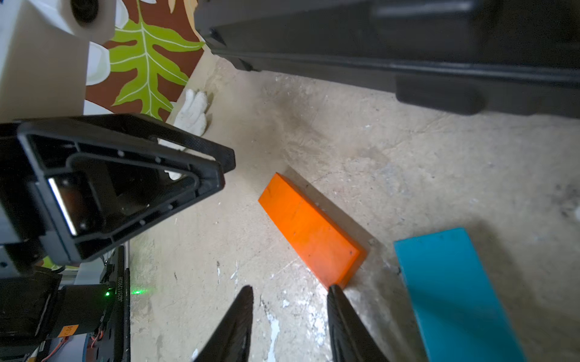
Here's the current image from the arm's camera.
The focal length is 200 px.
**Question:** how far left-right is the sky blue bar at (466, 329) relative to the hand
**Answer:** right 7 cm

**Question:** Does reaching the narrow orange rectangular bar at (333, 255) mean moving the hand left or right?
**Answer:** right

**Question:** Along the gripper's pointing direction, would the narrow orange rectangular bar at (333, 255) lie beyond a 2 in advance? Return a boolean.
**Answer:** false

